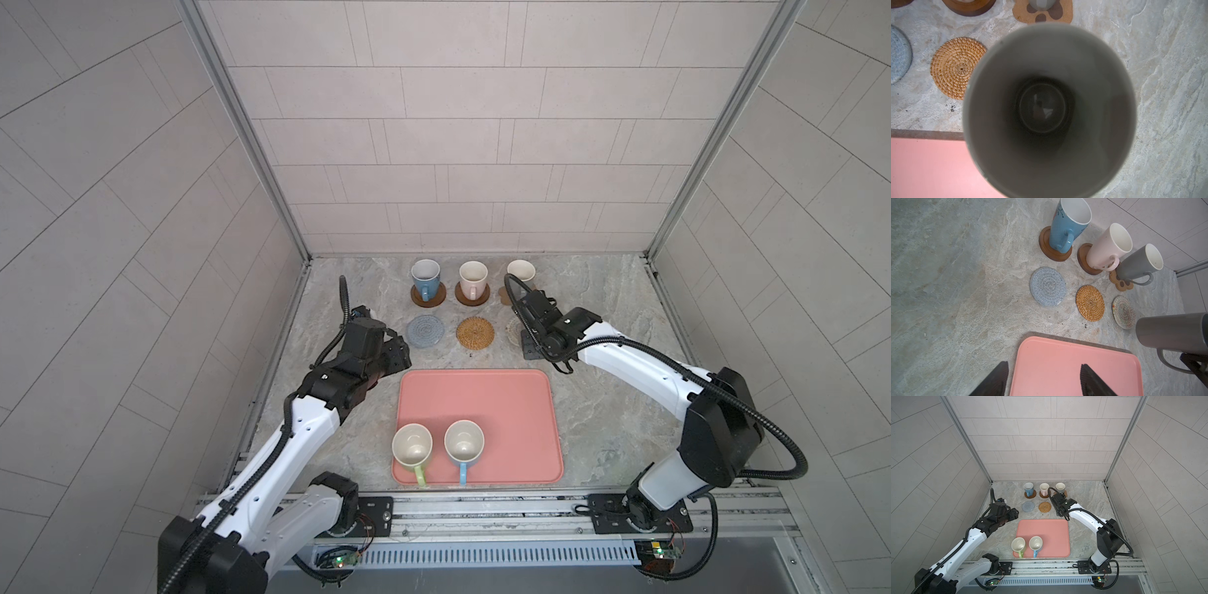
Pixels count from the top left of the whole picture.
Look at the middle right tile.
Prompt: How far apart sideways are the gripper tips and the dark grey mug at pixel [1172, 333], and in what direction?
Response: Estimate: 27.8 centimetres to the right.

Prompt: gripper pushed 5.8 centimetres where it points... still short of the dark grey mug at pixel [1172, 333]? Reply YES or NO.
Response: YES

